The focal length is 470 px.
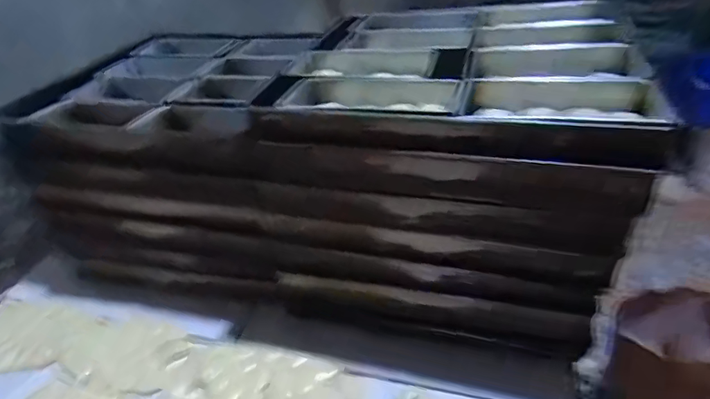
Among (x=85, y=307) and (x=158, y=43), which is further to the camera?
(x=158, y=43)

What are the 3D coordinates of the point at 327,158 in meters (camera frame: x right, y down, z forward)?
(-0.033, -0.049, 0.565)

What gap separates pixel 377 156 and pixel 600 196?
0.780 ft

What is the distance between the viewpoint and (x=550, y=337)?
2.063 ft

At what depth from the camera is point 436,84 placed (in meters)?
0.594

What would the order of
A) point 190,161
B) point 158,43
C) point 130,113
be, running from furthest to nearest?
point 158,43 → point 130,113 → point 190,161

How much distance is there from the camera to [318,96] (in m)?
0.641

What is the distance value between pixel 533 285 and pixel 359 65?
1.382ft

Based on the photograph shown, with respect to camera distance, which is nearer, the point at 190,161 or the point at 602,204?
the point at 602,204

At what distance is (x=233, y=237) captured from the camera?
2.394 feet

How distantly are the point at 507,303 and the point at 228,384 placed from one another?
41.9 cm

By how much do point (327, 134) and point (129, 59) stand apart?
70.9cm

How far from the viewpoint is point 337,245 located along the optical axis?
653mm

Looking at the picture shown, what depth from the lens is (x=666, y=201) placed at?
46.5 cm

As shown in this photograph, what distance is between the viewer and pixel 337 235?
0.639 m

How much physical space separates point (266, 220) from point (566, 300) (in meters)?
0.412

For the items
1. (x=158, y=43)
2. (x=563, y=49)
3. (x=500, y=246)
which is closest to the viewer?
(x=500, y=246)

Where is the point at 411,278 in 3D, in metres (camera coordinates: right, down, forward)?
(0.078, 0.108, 0.650)

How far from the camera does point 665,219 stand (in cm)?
48.0

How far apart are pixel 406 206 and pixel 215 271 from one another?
0.387m

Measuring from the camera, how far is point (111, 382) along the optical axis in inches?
28.84

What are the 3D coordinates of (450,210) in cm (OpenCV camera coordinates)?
(11.1, 1.3, 54.7)

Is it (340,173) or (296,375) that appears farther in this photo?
(296,375)
